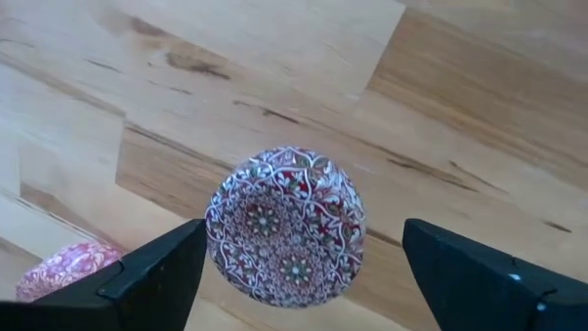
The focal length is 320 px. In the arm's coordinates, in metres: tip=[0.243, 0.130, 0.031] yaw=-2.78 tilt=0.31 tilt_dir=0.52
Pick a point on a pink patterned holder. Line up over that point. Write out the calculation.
Pink patterned holder: pixel (83, 258)
Going straight down, the gripper lands at: (330, 187)
Error right in the image ≈ -0.119 m
Error up in the image ≈ -0.043 m
Image right, in the arm's axes = (cos(yaw), sin(yaw)) = (cos(-2.78), sin(-2.78)) = (-0.935, -0.354)
Image up, in the arm's axes = (-sin(yaw), cos(yaw)) = (0.354, -0.935)
Move = error right * image right + error up * image up = -0.119 * (-0.935, -0.354) + (-0.043) * (0.354, -0.935) = (0.096, 0.082) m
Goal = tip + move = (0.243, 0.130) + (0.096, 0.082) = (0.339, 0.212) m
Distance to move = sqrt(0.096^2 + 0.082^2) = 0.126 m
Lined up before the move (within 0.02 m)? 0.126 >= 0.02, so no
